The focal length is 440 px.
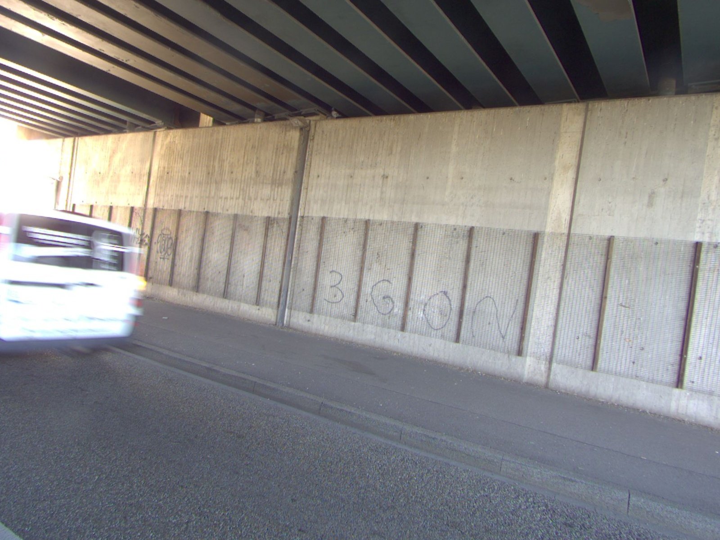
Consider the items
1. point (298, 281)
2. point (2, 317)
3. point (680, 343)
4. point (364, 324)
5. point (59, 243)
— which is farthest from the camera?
point (298, 281)

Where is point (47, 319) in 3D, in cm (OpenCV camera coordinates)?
(-325, 49, 446)

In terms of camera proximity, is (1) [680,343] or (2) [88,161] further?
(2) [88,161]

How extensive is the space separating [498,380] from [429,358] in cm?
133

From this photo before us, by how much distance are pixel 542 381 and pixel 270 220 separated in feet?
21.2

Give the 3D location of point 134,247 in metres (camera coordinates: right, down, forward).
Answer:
(-2.75, -0.26, 5.31)

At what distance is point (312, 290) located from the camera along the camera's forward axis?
9.56 metres

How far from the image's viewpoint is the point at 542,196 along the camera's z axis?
7503 millimetres

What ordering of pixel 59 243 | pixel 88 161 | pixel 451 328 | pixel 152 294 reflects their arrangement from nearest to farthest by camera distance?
pixel 59 243 → pixel 152 294 → pixel 451 328 → pixel 88 161

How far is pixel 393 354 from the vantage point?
8378 millimetres

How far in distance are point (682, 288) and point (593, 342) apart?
4.49 feet

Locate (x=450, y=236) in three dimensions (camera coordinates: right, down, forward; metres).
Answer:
(1.64, -0.58, 8.16)

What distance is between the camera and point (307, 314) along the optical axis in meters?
9.55

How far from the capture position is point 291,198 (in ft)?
32.8

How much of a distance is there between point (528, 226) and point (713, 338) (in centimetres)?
290

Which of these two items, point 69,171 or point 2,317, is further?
point 69,171

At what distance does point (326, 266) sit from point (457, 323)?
3.01 m

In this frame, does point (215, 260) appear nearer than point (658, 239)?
No

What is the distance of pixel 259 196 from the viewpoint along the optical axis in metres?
10.4

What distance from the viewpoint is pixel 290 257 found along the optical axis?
973 cm

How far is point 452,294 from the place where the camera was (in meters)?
8.08

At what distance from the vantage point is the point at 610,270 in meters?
6.92

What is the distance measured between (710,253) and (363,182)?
18.8ft
